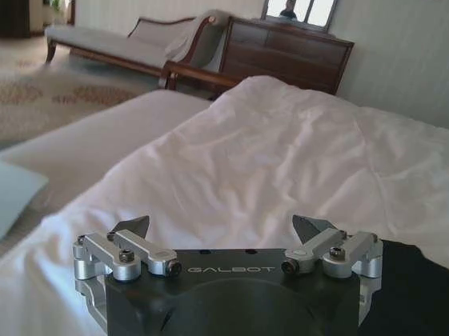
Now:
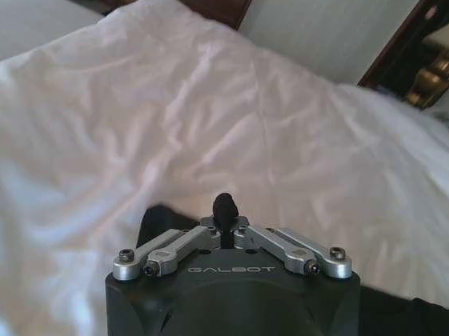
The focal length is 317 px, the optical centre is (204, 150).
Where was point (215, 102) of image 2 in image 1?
[322, 161]
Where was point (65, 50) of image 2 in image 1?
[190, 130]
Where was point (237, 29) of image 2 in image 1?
[334, 93]
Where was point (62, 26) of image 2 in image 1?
[179, 114]
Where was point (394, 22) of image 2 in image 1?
out of view
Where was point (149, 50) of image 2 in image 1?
[255, 122]
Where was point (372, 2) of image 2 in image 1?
out of view
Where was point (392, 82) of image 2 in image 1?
out of view
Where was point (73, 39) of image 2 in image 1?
[194, 122]
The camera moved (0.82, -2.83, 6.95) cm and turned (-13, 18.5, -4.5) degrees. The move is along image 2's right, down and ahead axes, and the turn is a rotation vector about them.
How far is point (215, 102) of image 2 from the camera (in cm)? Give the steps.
Match in image 1: (322, 161)
Lens distortion: small
Without the rotation = (322, 161) rotated by (13, -18.5, 4.5) degrees = (217, 94)
Parallax in y = 94 - 102 = -8 px, too small to triangulate
Estimated depth ≈ 70.7 cm
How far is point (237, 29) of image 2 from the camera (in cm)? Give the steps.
Match in image 1: (334, 93)
Lens distortion: small
Without the rotation = (334, 93) rotated by (13, -18.5, 4.5) degrees = (236, 28)
Parallax in x = 236 - 237 = -1 px, too small to triangulate
Estimated depth ≈ 290.4 cm
